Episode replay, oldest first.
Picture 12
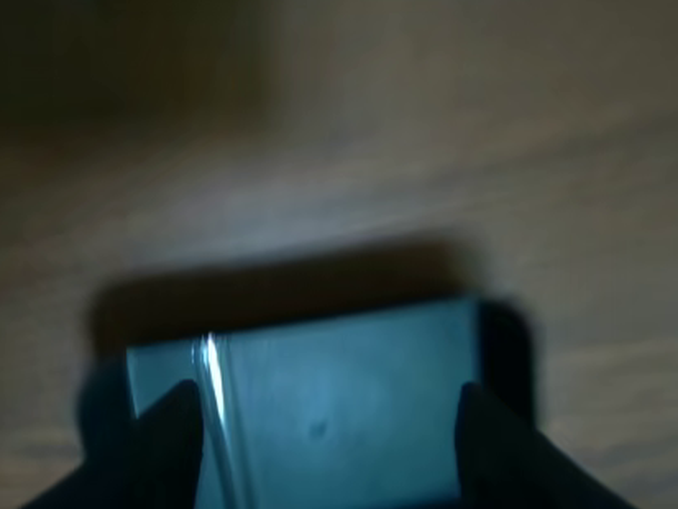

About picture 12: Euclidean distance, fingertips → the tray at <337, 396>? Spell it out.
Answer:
one hundred sixty millimetres
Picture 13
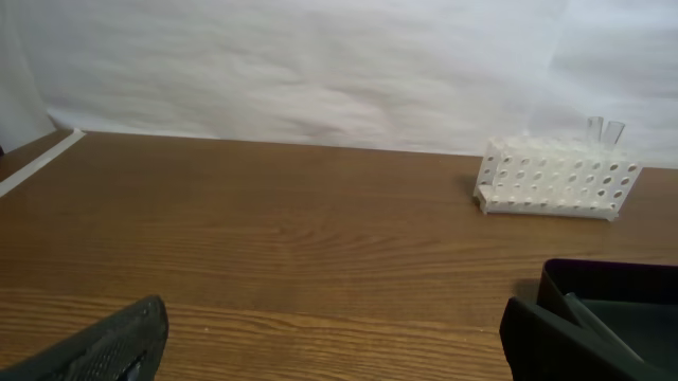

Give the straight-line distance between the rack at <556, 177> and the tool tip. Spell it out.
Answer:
four hundred forty-eight millimetres
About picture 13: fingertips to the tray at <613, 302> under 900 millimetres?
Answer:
yes
